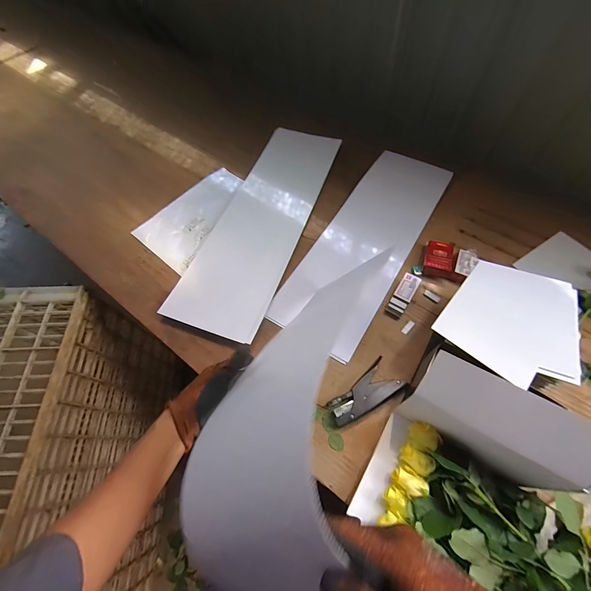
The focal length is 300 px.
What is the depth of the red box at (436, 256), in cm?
69.7
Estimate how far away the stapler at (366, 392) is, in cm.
56.1
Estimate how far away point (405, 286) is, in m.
0.67
